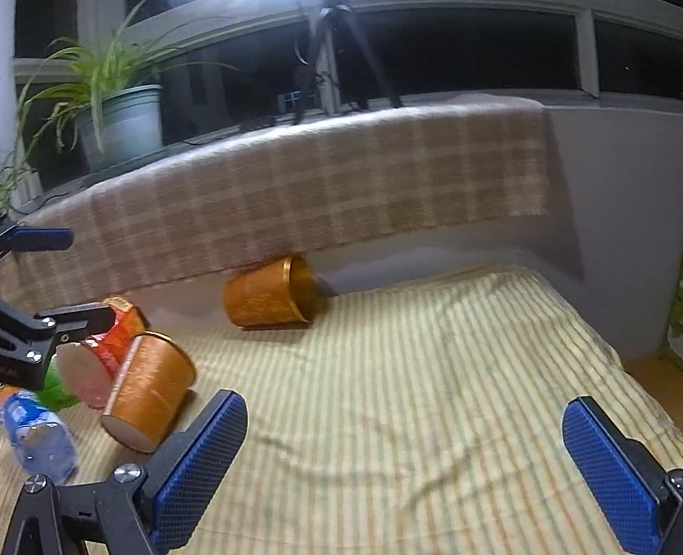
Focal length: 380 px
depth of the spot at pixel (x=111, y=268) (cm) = 41.5
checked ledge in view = True
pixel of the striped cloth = (x=428, y=408)
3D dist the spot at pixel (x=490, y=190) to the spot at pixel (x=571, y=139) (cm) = 12.5
